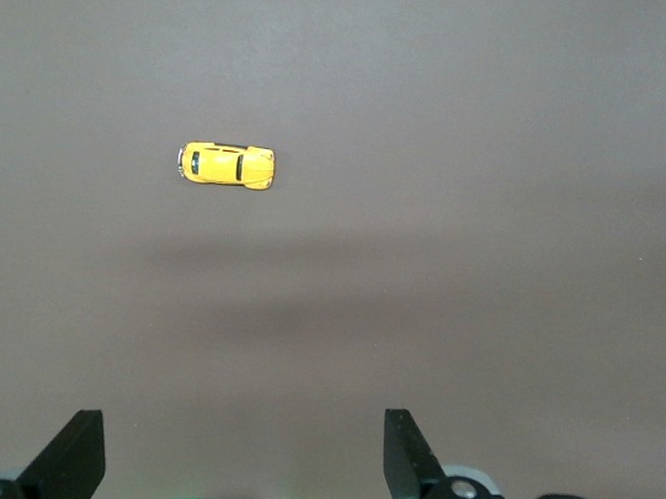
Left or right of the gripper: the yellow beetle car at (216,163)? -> left
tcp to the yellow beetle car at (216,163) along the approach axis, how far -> 37.4 cm
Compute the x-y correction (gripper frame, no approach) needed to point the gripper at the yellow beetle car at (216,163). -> left: 5.6 cm, up: 11.4 cm
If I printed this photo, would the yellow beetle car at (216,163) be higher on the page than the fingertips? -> yes
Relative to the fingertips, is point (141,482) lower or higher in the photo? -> lower
